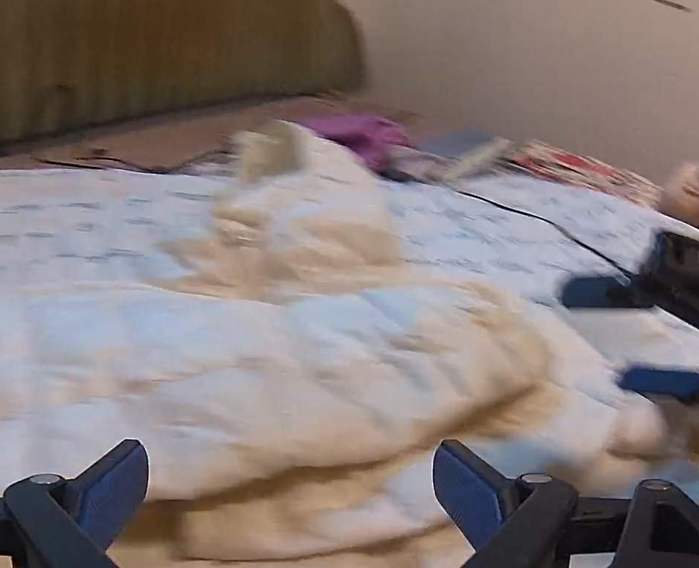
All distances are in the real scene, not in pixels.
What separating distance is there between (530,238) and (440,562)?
19.92 inches

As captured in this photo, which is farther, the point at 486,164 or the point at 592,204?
the point at 486,164

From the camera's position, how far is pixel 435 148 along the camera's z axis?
1.34 metres

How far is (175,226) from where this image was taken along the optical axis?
0.50 metres

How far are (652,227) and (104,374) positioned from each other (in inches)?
27.78

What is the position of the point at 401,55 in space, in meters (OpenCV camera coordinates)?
(0.230, -0.945, 2.148)

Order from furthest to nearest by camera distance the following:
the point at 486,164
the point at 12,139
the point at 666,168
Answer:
the point at 666,168
the point at 486,164
the point at 12,139

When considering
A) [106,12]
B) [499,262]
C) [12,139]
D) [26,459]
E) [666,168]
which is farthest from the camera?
[666,168]

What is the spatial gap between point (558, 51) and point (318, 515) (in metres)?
2.11

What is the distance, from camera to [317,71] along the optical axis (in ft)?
5.87

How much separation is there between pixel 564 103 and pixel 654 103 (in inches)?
14.27

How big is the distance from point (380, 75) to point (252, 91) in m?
0.89

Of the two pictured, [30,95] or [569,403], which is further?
[30,95]

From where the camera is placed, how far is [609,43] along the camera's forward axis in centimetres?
178.6

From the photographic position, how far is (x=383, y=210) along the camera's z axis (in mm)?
427

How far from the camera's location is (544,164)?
124.0cm

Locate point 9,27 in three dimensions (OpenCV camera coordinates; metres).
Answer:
(-0.575, -0.462, 0.757)

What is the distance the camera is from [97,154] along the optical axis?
913 mm

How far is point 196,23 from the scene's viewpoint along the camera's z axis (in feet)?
3.93

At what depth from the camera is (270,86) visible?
157.0 cm

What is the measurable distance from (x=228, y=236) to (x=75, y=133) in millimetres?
807

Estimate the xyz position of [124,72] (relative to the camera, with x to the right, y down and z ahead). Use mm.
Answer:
(-465, -457, 1047)

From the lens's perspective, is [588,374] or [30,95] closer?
[588,374]
